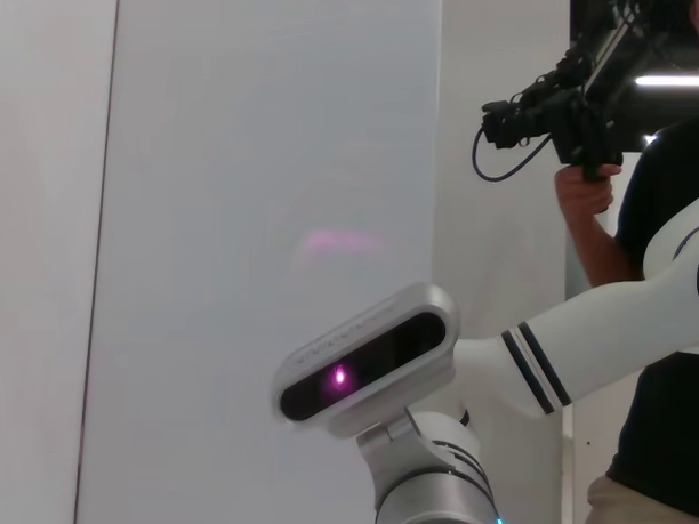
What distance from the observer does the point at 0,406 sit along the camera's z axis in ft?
2.073

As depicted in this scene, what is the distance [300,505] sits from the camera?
75.5 cm

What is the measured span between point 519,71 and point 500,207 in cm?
36.2

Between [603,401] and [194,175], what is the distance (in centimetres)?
131.7

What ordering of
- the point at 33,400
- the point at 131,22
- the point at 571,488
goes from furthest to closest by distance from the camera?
the point at 571,488 > the point at 131,22 > the point at 33,400

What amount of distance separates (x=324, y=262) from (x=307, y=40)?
0.854 feet

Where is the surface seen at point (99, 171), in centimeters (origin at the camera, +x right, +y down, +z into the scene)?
(-29.0, -10.5, 81.0)

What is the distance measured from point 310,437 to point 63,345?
0.281 m

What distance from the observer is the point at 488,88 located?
1.845 metres

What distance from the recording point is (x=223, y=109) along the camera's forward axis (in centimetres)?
81.4

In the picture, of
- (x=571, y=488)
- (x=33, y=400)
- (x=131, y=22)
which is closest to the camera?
(x=33, y=400)

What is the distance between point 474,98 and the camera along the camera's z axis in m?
1.845

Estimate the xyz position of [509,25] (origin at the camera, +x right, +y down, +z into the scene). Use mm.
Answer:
(422, -623, 1856)

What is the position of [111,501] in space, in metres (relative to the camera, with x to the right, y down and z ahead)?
(-0.263, 0.265, 0.770)

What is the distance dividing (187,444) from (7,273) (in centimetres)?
27.0

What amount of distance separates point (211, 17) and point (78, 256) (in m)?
0.320

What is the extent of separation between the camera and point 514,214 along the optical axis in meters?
1.808

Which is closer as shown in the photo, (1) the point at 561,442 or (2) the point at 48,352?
(2) the point at 48,352

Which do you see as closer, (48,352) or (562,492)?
(48,352)

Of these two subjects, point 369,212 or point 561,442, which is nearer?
point 369,212

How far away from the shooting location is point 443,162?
1.834 metres

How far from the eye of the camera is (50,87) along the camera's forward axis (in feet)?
2.304

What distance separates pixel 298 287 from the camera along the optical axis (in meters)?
0.783
